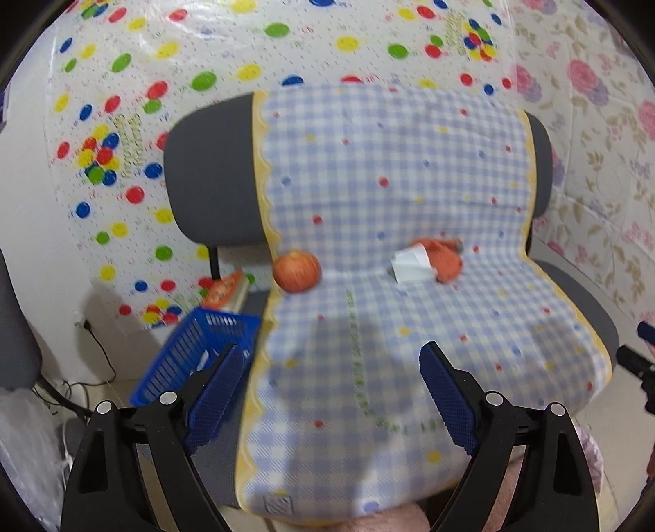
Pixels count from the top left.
Q: Would the part of the blue plastic basket at pixel x=201, y=356 survive a crop that discards the left half of the image?
A. yes
B. no
A: B.
Q: The peel at pixel x=444, y=260 lands on which side, right or left, if the image is flipped side-to-side?
A. right
B. left
A: B.
Q: Scanning the image like a line of English text, which would you come to first, the apple at pixel x=297, y=270 or the peel at pixel x=444, y=260?
A. the apple
B. the peel
A: A.
